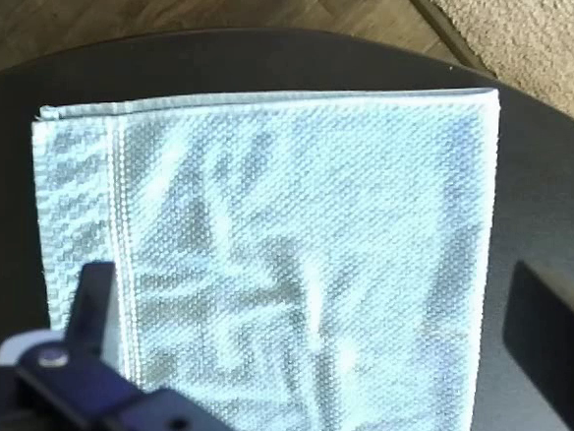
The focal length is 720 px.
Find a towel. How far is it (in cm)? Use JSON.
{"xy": [284, 208], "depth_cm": 53.5}
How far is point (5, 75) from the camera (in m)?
0.51
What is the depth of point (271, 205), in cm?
53.4
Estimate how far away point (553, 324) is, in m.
0.14
